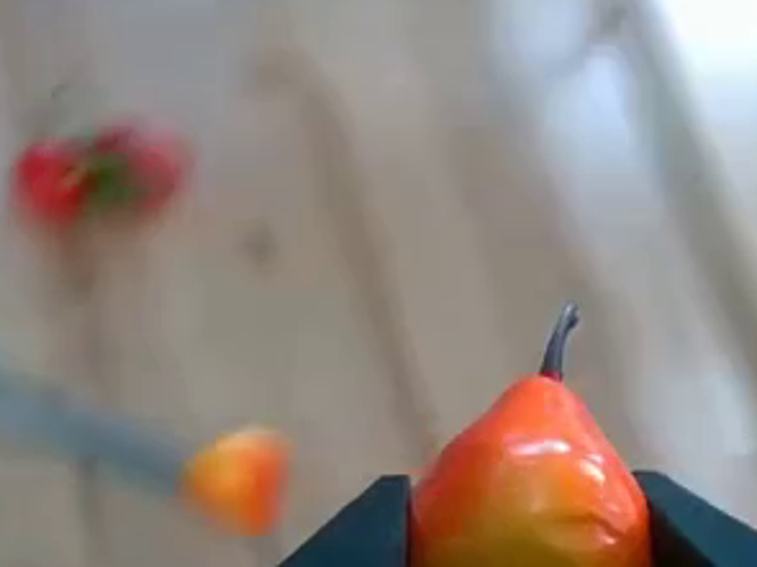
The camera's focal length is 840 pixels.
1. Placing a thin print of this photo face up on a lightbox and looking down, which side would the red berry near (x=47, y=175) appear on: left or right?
left
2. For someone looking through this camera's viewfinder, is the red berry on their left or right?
left
